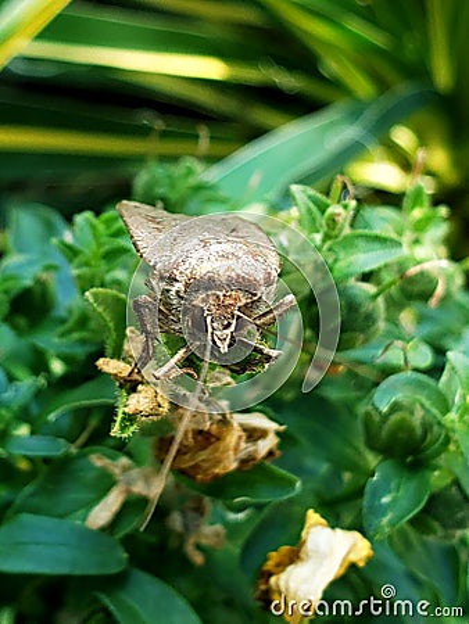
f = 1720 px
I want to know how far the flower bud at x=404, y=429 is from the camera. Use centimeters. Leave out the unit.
18.8
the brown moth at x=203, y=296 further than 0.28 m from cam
no
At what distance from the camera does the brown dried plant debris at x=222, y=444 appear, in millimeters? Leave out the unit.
183
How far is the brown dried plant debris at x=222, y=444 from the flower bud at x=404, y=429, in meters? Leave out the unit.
0.020
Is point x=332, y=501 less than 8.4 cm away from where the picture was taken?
no
